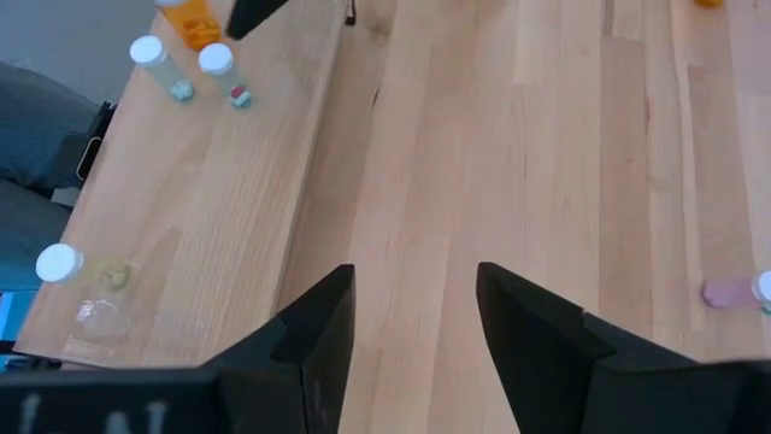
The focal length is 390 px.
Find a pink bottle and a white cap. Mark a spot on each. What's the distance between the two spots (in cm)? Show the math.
Pink bottle: pixel (740, 293), depth ≈ 31.3 cm
White cap: pixel (60, 259), depth ≈ 26.6 cm
Gap across the image ≈ 51.5 cm
Depth gap = 31.3 - 26.6 = 4.7 cm
Straight-line distance = sqrt(gap across the image^2 + depth gap^2) = sqrt(51.5^2 + 4.7^2) = 51.7 cm
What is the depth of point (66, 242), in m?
0.33
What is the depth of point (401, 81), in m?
0.43
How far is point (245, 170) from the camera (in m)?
0.35
